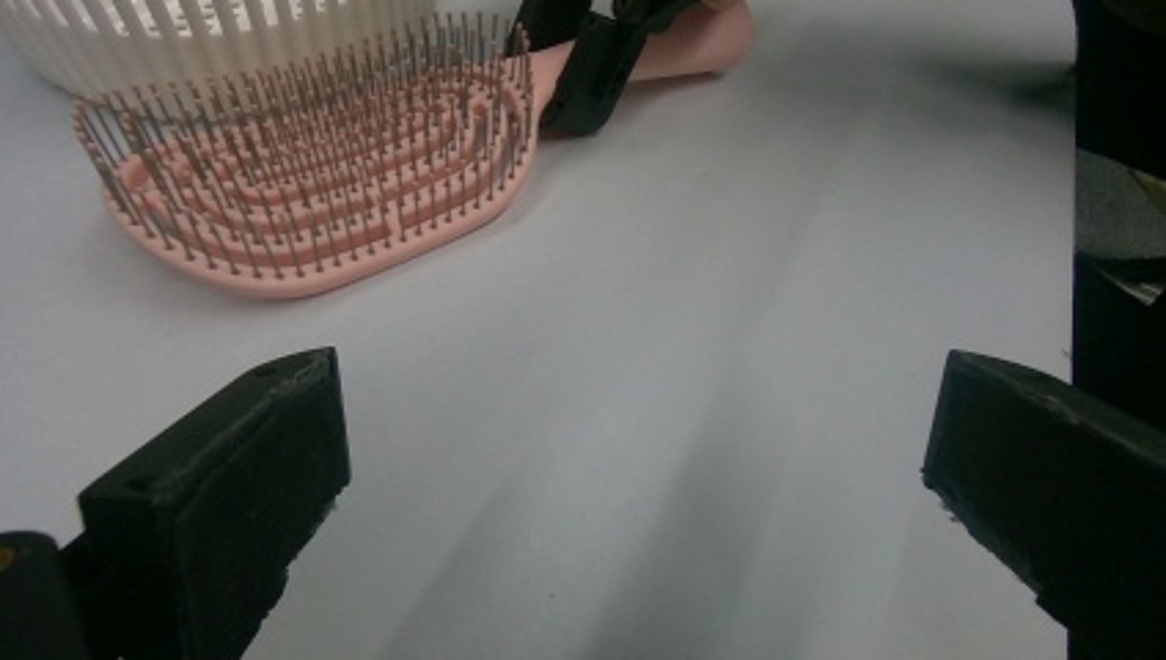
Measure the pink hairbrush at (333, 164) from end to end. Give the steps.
Physical size ≈ 12.0 cm
Edge pixels: (113, 216), (536, 117)
Size in the image = √((536 − 113)² + (216 − 117)²) = 434 px
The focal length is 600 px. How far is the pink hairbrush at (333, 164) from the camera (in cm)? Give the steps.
Distance = focal length × physical size / size in the image = 600 × 12.0 / 434 = 16.6 cm
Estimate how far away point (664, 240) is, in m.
0.20
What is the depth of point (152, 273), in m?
0.16
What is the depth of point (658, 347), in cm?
16.9
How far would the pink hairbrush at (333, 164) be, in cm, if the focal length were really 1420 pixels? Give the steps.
Distance = focal length × physical size / size in the image = 1420 × 12.0 / 434 = 39.3 cm
